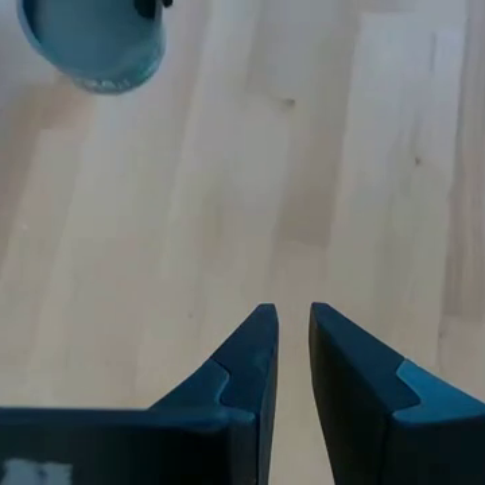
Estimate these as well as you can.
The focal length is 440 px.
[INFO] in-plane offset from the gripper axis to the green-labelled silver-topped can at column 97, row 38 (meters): left 0.086 / up 0.079
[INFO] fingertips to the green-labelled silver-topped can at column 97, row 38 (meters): 0.183
